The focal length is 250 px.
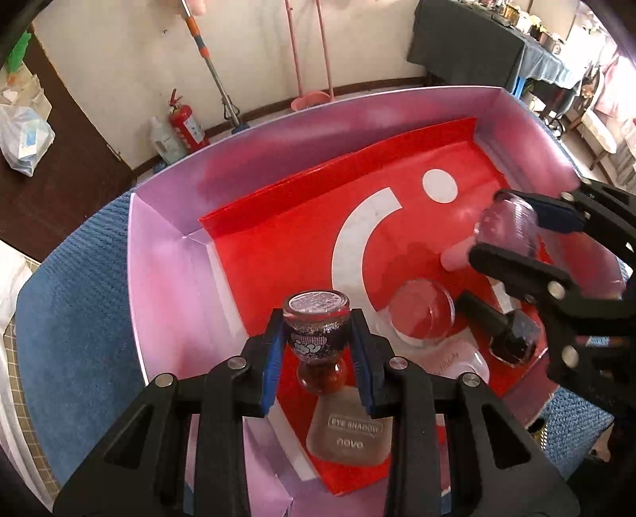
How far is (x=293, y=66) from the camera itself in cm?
98.0

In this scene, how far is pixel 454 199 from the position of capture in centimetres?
17.4

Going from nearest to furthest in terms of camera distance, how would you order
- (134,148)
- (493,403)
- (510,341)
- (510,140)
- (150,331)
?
(493,403) → (150,331) → (510,341) → (510,140) → (134,148)

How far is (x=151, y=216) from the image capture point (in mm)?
129

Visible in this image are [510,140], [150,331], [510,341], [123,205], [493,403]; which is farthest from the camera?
[123,205]

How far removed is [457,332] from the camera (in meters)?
0.142

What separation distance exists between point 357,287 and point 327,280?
20 mm

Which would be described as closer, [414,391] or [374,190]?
[414,391]

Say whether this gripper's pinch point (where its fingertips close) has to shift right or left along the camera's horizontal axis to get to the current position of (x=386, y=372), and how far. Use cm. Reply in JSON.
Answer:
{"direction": "right", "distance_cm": 2.4}

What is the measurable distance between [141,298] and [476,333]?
20.6 cm

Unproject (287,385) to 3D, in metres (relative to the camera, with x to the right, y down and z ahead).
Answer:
(-0.017, 0.082, 0.137)

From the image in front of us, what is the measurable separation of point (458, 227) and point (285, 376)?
16.5cm

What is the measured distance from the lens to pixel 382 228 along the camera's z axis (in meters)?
0.170

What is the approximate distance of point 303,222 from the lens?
0.173 metres

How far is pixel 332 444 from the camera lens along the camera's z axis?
105 millimetres

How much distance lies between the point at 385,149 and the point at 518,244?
117 mm

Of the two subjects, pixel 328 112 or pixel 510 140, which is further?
pixel 510 140

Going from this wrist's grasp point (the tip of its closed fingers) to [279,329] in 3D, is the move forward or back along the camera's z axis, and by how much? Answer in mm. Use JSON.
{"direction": "back", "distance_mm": 30}

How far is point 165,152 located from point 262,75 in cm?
64.2

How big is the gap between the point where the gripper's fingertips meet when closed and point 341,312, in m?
0.030

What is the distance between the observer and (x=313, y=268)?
0.163 m

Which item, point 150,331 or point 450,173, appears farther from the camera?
point 450,173

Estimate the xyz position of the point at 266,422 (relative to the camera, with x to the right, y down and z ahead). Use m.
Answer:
(-0.031, 0.108, 0.129)

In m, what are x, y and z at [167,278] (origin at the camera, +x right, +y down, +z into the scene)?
(-0.089, 0.015, 0.127)

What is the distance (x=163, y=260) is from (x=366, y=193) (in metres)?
0.148

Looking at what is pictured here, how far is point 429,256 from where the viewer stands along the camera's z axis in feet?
0.530

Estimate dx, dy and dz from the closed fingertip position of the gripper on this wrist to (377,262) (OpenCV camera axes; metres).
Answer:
(0.042, -0.029, 0.032)
